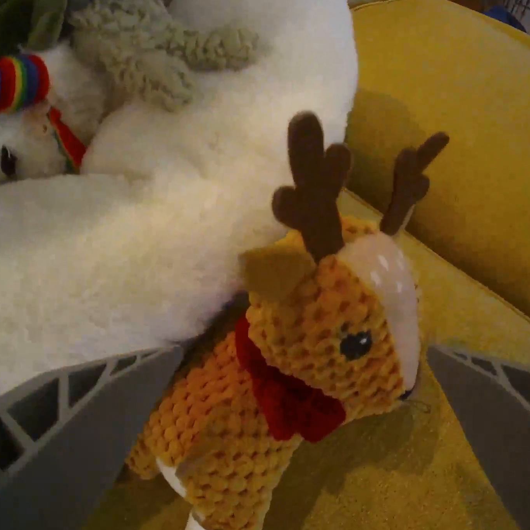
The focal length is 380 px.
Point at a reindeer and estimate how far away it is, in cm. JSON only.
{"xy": [323, 353], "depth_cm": 12.2}
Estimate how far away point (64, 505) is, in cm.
6.2
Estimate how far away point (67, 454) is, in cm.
6.4
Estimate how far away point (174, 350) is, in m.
0.108
